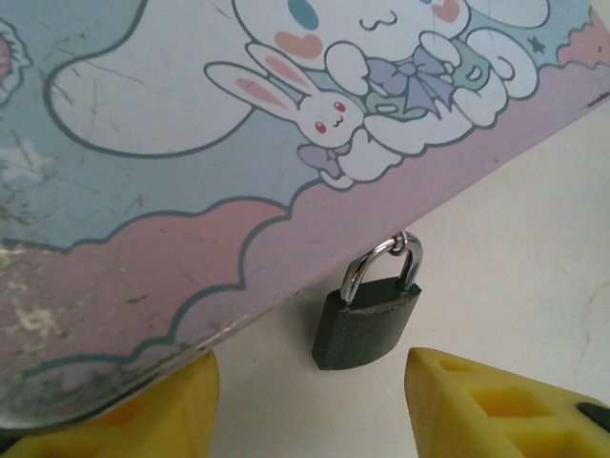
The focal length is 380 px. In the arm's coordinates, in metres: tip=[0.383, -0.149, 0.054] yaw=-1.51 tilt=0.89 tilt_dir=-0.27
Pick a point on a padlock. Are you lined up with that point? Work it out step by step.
Padlock: at (367, 322)
Where the gripper would land if lowered straight down: (273, 366)
Error right in the image ≈ 0.022 m
Error up in the image ≈ 0.013 m
Image right, in the arm's axes = (cos(yaw), sin(yaw)) = (cos(-1.51), sin(-1.51)) = (0.061, -0.998)
Image up, in the arm's axes = (-sin(yaw), cos(yaw)) = (0.998, 0.061)
Move = error right × image right + error up × image up = 0.022 × (0.061, -0.998) + 0.013 × (0.998, 0.061) = (0.014, -0.021) m
New position = tip + move = (0.383, -0.149) + (0.014, -0.021) = (0.397, -0.170) m
Distance to move = √(0.014² + (-0.021)²) = 0.025 m
Lined up (within 0.02 m)? 0.025 ≥ 0.02, so no
